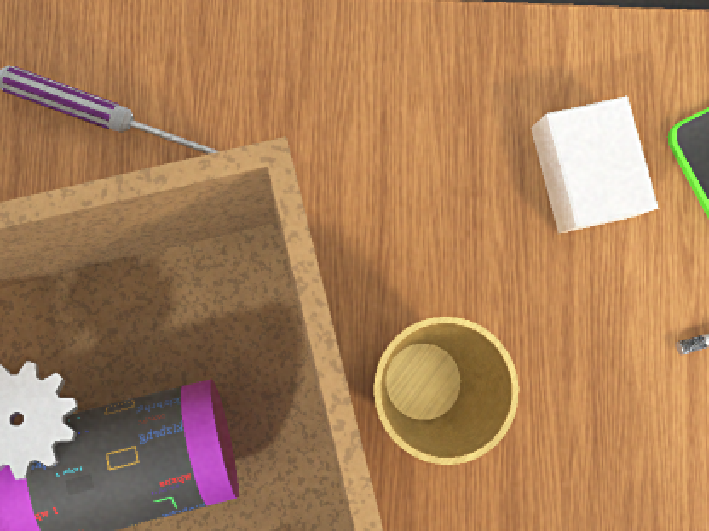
Please give distance of the cup at (445, 390) from the spot at (196, 296). No need to be exact. Use a full sentence.
Answer: The Euclidean distance from the cup at (445, 390) to the spot at (196, 296) measures 147 mm.
distance from camera to the cup at (445, 390)? No need to be exact. Use a full sentence.
Answer: The camera is separated from the cup at (445, 390) by 497 mm.
Compute the depth of the spot at (196, 296) in camera coordinates. No need to be exact. Use a full sentence.
Answer: Seen from the camera, the spot at (196, 296) lies at a depth of 493 mm.
